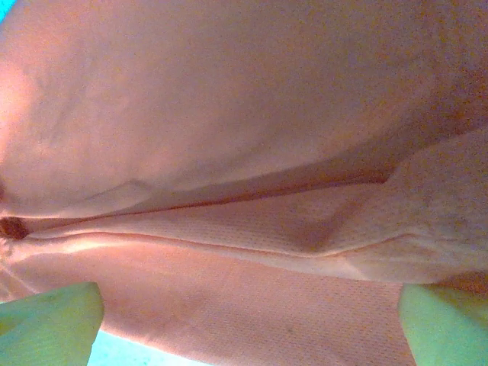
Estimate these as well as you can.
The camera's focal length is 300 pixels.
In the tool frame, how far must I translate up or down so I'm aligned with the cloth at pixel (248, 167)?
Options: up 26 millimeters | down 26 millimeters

up 26 millimeters

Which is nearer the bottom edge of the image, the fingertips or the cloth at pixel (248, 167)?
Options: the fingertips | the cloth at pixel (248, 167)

the fingertips

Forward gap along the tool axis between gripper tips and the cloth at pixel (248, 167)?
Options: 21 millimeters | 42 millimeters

42 millimeters

